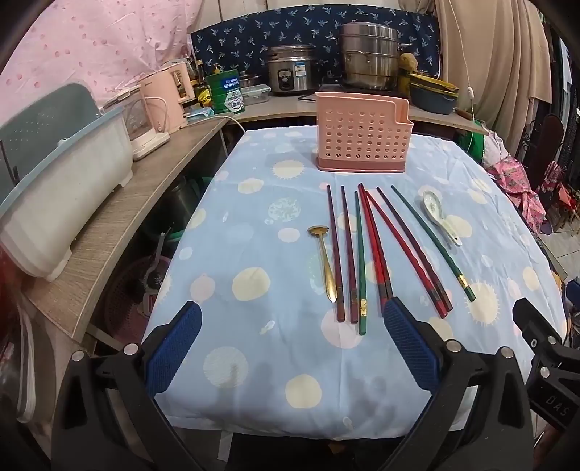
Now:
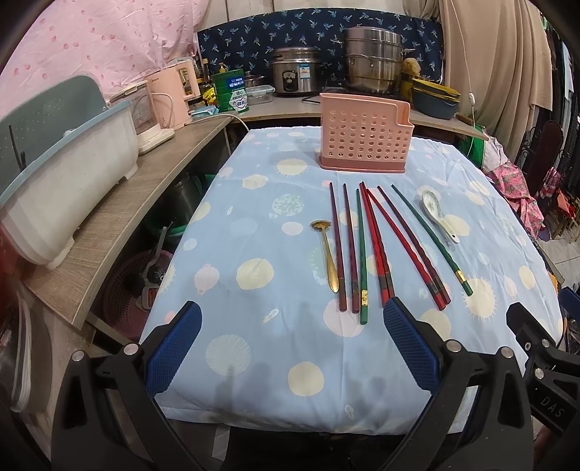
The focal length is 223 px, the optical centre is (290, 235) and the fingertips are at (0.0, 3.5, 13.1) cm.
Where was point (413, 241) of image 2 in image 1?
[414, 244]
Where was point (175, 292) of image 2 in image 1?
[172, 303]
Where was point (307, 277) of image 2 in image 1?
[304, 286]
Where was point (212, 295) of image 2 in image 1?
[209, 305]
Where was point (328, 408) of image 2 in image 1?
[326, 419]
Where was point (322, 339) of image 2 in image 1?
[320, 350]
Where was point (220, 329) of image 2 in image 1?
[218, 341]
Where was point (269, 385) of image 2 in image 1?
[267, 396]
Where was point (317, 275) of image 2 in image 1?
[315, 284]
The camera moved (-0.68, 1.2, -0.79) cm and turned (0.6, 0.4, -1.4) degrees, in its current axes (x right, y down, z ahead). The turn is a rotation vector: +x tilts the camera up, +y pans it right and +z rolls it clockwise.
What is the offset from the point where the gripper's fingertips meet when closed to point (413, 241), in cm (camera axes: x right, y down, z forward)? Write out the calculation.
In image 1: (414, 244)
Lens distortion: too large to triangulate
Depth ≈ 27.9 cm
Right of the camera ≈ 17.3 cm
Down from the camera ≈ 0.8 cm
Offset = (right, down, depth) - fingertips = (17.3, 0.8, 27.9) - (0.0, 3.5, 13.1) = (17.3, -2.7, 14.8) cm
Would closing now pinch that exact spot? no
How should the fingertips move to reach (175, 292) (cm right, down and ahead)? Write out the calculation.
In image 1: (172, 303)
Lens distortion: too large to triangulate
Depth ≈ 25.0 cm
Right of the camera ≈ -14.5 cm
Down from the camera ≈ 7.3 cm
Offset = (right, down, depth) - fingertips = (-14.5, 7.3, 25.0) - (0.0, 3.5, 13.1) = (-14.5, 3.8, 11.9) cm
Would closing now pinch that exact spot? no
